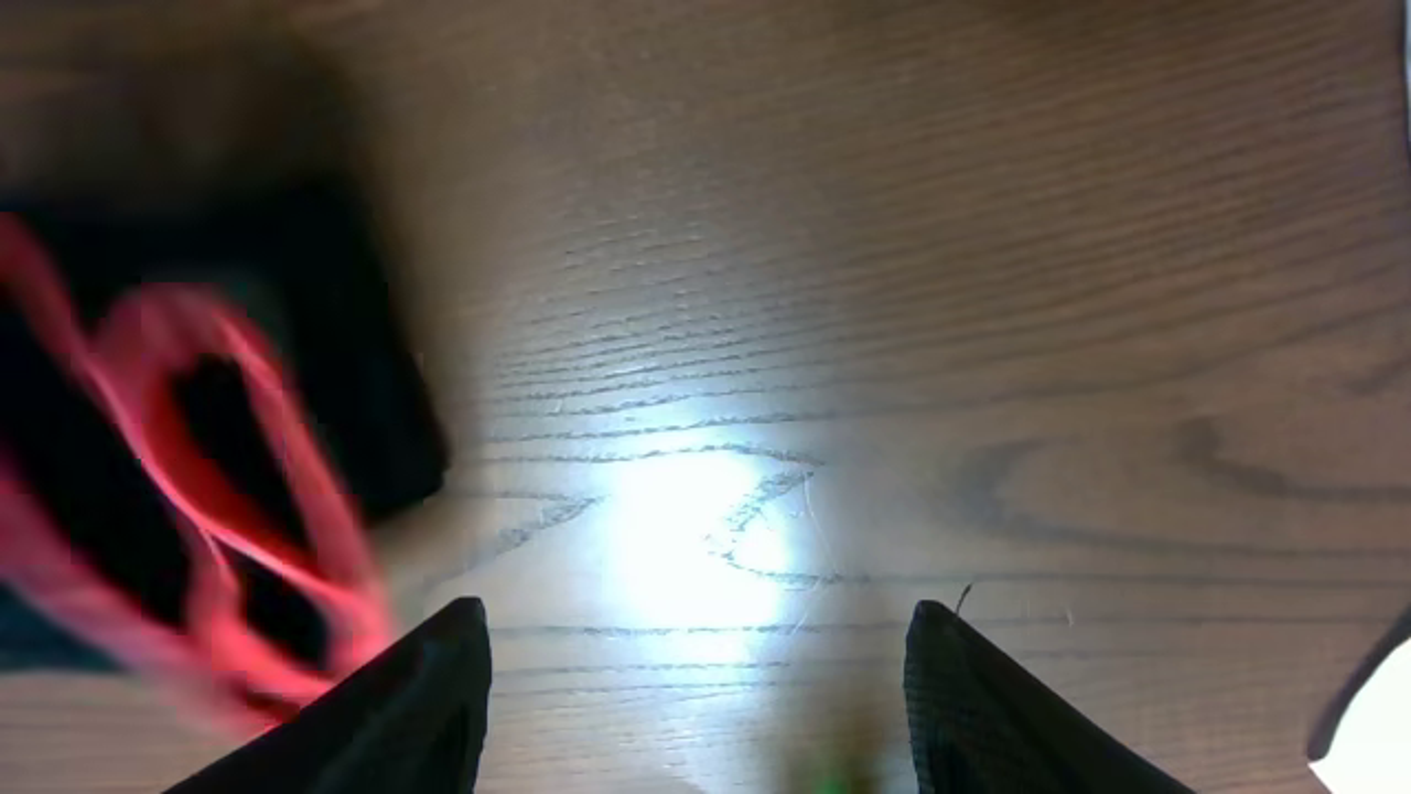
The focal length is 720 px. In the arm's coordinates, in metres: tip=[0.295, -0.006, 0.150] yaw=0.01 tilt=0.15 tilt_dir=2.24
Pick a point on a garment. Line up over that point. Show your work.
Garment: pixel (199, 486)
Spot straight below the gripper: (746, 353)
Offset right in the image ≈ -0.186 m
Offset up in the image ≈ -0.044 m
Image right, in the arm's axes = (cos(yaw), sin(yaw)) = (cos(0.01), sin(0.01)) = (1.000, 0.010)
Image up, in the arm's axes = (-sin(yaw), cos(yaw)) = (-0.010, 1.000)
Move = offset right × image right + offset up × image up = -0.186 × (1.000, 0.010) + (-0.044) × (-0.010, 1.000) = (-0.186, -0.046) m
Target = tip + move = (0.295, -0.006) + (-0.186, -0.046) = (0.109, -0.052) m
Distance to move = √((-0.186)² + (-0.046)²) = 0.192 m
Lined up before the move (within 0.02 m)? 0.192 ≥ 0.02, so no
